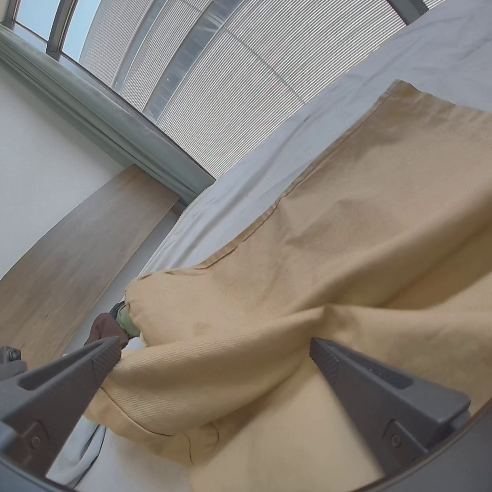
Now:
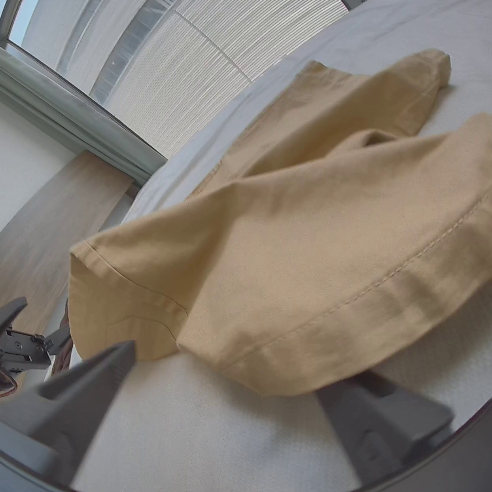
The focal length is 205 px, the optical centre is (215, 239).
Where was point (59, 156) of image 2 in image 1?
[107, 168]
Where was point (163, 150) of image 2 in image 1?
[212, 169]
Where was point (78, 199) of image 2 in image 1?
[121, 214]
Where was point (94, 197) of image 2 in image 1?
[138, 212]
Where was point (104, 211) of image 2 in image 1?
[146, 227]
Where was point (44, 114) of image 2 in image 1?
[95, 126]
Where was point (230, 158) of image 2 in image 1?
[289, 204]
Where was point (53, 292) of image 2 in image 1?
[85, 304]
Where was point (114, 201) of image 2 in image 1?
[158, 217]
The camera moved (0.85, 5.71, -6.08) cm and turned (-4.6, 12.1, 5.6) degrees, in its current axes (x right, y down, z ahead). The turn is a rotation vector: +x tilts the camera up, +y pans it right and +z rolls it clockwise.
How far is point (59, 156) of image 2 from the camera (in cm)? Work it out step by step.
Match in image 1: (107, 168)
Lens distortion: too large to triangulate
Depth ~ 105.5 cm
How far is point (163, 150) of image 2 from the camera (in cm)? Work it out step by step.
Match in image 1: (212, 169)
Lens distortion: small
Without the rotation = (212, 169) rotated by (4.6, -12.1, -5.6) degrees = (159, 150)
Parallax in x = 159 - 163 = -4 px, too small to triangulate
Depth ~ 128.3 cm
